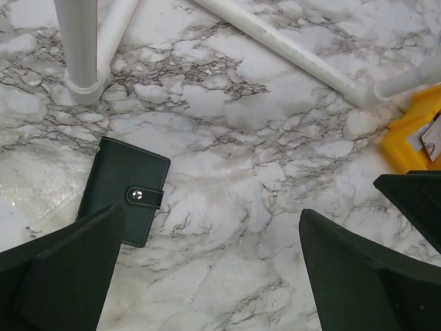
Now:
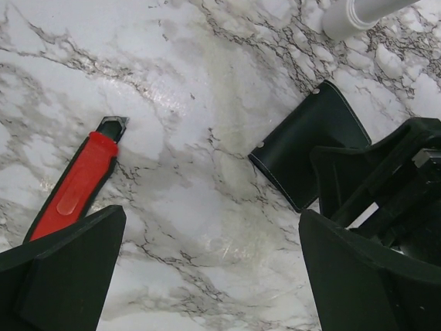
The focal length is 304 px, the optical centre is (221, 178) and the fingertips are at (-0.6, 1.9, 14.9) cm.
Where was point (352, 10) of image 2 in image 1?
[72, 85]
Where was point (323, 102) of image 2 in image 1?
[110, 153]
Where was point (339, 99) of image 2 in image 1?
[121, 145]
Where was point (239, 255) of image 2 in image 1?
[120, 310]
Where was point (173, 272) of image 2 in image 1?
out of view
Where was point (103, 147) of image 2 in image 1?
out of view
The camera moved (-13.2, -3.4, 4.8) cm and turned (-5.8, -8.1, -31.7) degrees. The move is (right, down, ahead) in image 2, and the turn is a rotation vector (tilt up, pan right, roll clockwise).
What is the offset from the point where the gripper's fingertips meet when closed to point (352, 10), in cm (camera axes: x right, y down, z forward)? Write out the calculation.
Match in image 1: (72, 85)
Lens distortion: small
With the camera's turn undone = (72, 85) rotated by (5.8, 8.1, 31.7) degrees = (192, 2)
Parallax in x = 192 - 352 = -160 px
Pixels from centre = 192 - 221 = -29 px
Depth = (focal length * move right - pixels from centre * move ahead) / parallax = (304 * (-13.2) - (-29) * 4.8) / (-160) = (-4012.8 - (-139.2)) / (-160) = -3873.6 / (-160) = 24.2 cm
Right of the camera: about 10.6 cm
Down from the camera: about -13.6 cm
Offset = (right, down, depth) - fingertips = (10.6, -13.6, 24.2) - (-0.6, 1.9, 14.9) = (11.2, -15.5, 9.3) cm
Between the fingers? no
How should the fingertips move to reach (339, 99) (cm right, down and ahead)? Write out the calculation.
Match in image 1: (121, 145)
Lens distortion: small
With the camera's turn undone = (121, 145) rotated by (5.8, 8.1, 31.7) degrees = (203, 80)
Parallax in x = 203 - 339 = -136 px
Pixels from centre = 203 - 221 = -18 px
Depth = (focal length * move right - pixels from centre * move ahead) / parallax = (304 * (-13.2) - (-18) * 4.8) / (-136) = (-4012.8 - (-86.4)) / (-136) = -3926.4 / (-136) = 28.9 cm
Right of the camera = (x - centre x) * depth / focal length = (339 - 221) * 28.9 / 304 = 11.2 cm
Down from the camera = (y - centre y) * depth / focal length = (99 - 178) * 28.9 / 304 = -7.5 cm
Offset = (right, down, depth) - fingertips = (11.2, -7.5, 28.9) - (-0.6, 1.9, 14.9) = (11.8, -9.4, 14.0) cm
Between the fingers? no
